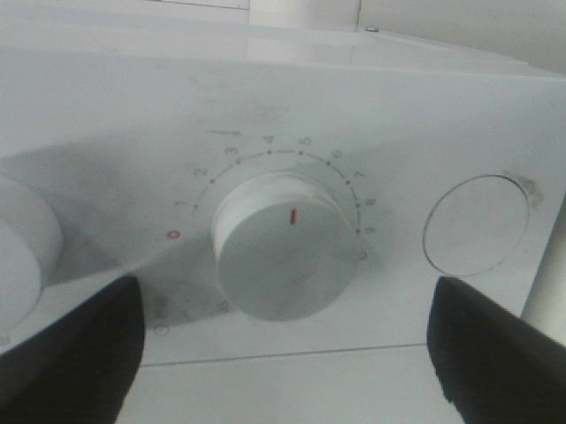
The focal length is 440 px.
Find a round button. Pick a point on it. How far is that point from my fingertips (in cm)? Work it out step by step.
Where the fingertips would meet: at (283, 309), depth ≈ 12.0 cm
Round button: at (478, 225), depth ≈ 13.7 cm
Ahead = object depth - fingertip depth = 13.7 - 12.0 = 1.7 cm
Right of the fingertips ≈ 6.0 cm
Down from the fingertips ≈ -2.2 cm
Distance = √(ahead² + right² + down²) = √(1.7² + 6.0² + (-2.2)²) = 6.6 cm
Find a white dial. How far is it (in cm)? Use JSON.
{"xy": [281, 256], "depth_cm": 10.8}
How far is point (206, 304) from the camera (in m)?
0.130
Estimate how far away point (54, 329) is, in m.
0.087
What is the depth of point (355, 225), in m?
0.128
